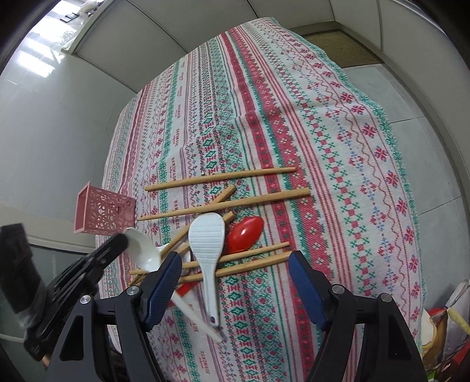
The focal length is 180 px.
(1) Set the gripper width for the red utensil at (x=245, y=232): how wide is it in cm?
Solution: Around 2.8 cm across.
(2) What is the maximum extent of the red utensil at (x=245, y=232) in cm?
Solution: Around 5.4 cm, longest side.
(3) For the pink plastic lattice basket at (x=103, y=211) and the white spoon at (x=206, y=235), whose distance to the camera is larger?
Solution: It's the pink plastic lattice basket.
